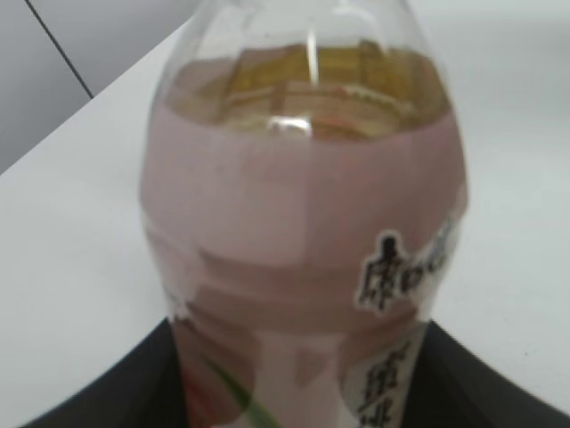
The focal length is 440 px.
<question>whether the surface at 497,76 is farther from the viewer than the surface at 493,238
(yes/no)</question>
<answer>Yes.</answer>
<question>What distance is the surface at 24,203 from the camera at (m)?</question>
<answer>0.352</answer>
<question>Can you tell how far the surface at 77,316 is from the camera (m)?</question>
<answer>0.267</answer>
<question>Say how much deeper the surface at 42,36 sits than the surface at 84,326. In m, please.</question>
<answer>0.250</answer>
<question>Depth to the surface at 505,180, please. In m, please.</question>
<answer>0.269</answer>
